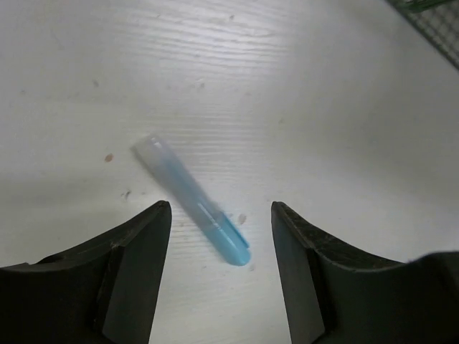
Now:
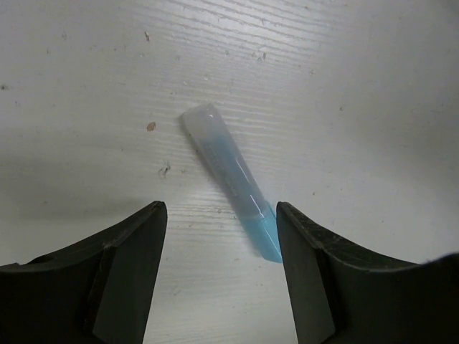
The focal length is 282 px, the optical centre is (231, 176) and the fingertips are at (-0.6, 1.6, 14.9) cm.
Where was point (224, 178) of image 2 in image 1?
[178, 195]
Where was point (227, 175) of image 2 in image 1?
[180, 192]
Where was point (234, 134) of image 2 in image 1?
[185, 156]
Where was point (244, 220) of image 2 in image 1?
[206, 230]
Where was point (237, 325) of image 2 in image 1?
[215, 329]
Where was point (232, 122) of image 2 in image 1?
[181, 145]
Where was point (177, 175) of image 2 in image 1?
[138, 197]
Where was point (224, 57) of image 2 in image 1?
[166, 91]
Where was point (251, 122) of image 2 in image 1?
[199, 144]
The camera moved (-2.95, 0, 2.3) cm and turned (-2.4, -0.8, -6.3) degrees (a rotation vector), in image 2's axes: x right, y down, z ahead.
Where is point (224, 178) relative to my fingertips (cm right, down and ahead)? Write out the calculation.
Match in image 1: (178, 195)
Lens distortion: small
With the camera's turn undone = (178, 195) rotated by (2.4, 0.8, 6.3) degrees = (181, 177)
Shift in x = 181 - 224 = -43 px
Pixels from centre = 181 - 231 = -50 px
Depth = (focal length * move right - pixels from centre * move ahead) / shift = (282 * (-2.95) - (-50) * 2.3) / (-43) = (-831.9 - (-115)) / (-43) = -716.9 / (-43) = 16.7 cm
Right of the camera = (x - centre x) * depth / focal length = (224 - 231) * 16.7 / 282 = -0.4 cm
Down from the camera = (y - centre y) * depth / focal length = (178 - 176) * 16.7 / 282 = 0.1 cm
Offset = (right, down, depth) - fingertips = (-0.4, 0.1, 16.7) - (-0.6, 1.6, 14.9) = (0.2, -1.5, 1.8) cm
Between the fingers? no
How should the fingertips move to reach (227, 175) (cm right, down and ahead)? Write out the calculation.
Match in image 1: (180, 192)
Lens distortion: small
With the camera's turn undone = (180, 192) rotated by (2.4, 0.8, 6.3) degrees = (183, 175)
Shift in x = 183 - 227 = -44 px
Pixels from centre = 183 - 231 = -48 px
Depth = (focal length * move right - pixels from centre * move ahead) / shift = (282 * (-2.95) - (-48) * 2.3) / (-44) = (-831.9 - (-110.4)) / (-44) = -721.5 / (-44) = 16.4 cm
Right of the camera = (x - centre x) * depth / focal length = (227 - 231) * 16.4 / 282 = -0.2 cm
Down from the camera = (y - centre y) * depth / focal length = (175 - 176) * 16.4 / 282 = -0.1 cm
Offset = (right, down, depth) - fingertips = (-0.2, -0.1, 16.4) - (-0.6, 1.6, 14.9) = (0.4, -1.7, 1.5) cm
Between the fingers? no
